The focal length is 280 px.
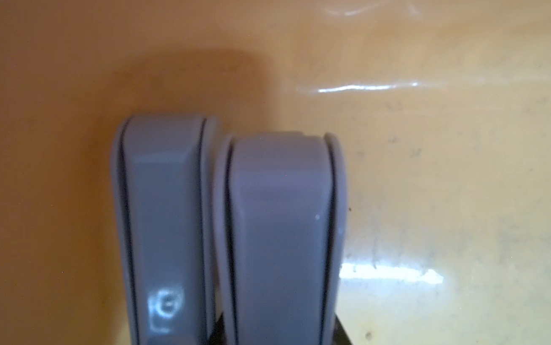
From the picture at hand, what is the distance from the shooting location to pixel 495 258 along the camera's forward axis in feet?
0.407

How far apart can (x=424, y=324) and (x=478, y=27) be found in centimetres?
11.7

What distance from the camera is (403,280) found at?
12.4 centimetres

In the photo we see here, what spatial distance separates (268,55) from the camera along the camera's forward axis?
0.328ft

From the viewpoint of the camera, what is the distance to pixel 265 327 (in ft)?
0.228

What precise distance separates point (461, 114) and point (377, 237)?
0.181 ft

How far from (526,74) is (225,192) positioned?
0.394ft

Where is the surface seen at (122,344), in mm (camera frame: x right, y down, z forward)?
(-66, 69, 123)

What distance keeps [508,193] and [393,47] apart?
7.5 cm

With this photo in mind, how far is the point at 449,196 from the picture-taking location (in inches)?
4.57

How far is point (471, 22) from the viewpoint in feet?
0.330

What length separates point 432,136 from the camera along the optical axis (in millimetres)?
110

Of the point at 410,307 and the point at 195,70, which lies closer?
the point at 195,70

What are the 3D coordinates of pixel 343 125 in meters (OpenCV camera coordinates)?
(0.026, -0.017, 0.107)

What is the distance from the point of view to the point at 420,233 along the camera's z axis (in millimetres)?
119

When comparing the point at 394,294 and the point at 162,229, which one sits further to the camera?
the point at 394,294

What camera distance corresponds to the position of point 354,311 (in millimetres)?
126

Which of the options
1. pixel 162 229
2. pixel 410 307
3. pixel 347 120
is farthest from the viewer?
pixel 410 307

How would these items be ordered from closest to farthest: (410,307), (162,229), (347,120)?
1. (162,229)
2. (347,120)
3. (410,307)

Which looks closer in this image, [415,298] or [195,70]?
[195,70]

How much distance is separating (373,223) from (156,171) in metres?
0.085

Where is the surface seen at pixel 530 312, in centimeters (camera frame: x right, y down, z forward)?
(11.7, 6.0, 13.2)
